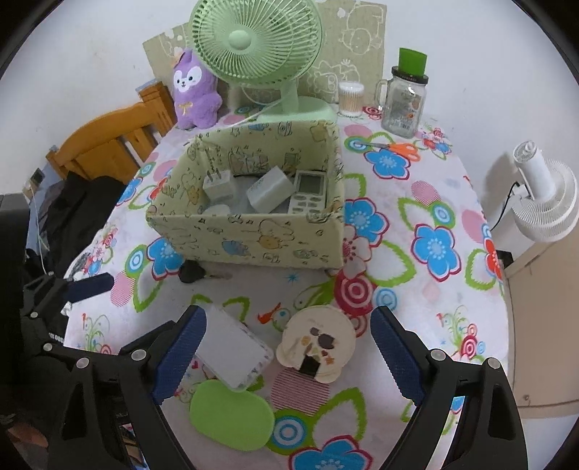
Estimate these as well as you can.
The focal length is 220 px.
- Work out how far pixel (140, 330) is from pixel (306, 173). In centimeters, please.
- That's roughly 31.3 centimeters.
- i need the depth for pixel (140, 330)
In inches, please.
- Maybe 9.3 inches.
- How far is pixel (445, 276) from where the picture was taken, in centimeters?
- About 22.7 centimeters.
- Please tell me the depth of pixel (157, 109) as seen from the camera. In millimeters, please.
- Roughly 457 millimeters.
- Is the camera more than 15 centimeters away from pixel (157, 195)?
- yes
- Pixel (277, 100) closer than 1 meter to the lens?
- yes
